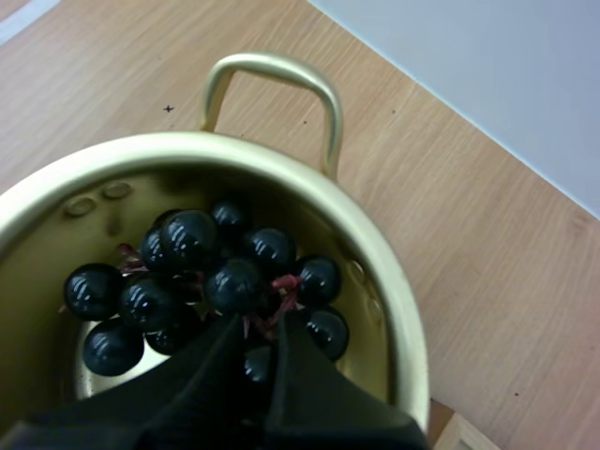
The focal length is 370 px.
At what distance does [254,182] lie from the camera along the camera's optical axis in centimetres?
13.4

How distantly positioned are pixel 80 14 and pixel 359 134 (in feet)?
0.616

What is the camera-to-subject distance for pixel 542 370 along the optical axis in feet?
0.641

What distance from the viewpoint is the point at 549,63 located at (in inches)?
9.38

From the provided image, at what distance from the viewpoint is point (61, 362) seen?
16.0 cm

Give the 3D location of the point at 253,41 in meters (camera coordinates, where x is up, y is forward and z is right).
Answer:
(0.118, 0.230, -0.031)

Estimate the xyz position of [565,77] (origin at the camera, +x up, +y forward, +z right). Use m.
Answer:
(0.099, 0.237, 0.172)

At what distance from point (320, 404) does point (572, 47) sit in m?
0.298

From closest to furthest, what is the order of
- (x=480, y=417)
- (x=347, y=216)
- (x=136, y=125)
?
(x=347, y=216) → (x=480, y=417) → (x=136, y=125)

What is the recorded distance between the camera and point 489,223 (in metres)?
0.214

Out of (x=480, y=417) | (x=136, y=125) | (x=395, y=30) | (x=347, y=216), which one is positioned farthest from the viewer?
(x=395, y=30)

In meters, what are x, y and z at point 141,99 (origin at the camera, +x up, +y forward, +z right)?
(0.075, 0.213, -0.095)

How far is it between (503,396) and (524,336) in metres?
0.034

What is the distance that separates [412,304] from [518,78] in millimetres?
194

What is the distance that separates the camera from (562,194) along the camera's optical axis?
0.223 m

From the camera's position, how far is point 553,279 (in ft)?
0.684

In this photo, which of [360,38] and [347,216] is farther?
[360,38]

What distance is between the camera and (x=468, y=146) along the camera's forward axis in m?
0.225

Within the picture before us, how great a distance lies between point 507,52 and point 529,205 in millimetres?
104

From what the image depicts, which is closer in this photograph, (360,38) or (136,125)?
(136,125)

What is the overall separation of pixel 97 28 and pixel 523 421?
33.1 cm

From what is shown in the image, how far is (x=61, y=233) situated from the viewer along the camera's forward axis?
0.442 ft

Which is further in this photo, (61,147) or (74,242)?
(61,147)
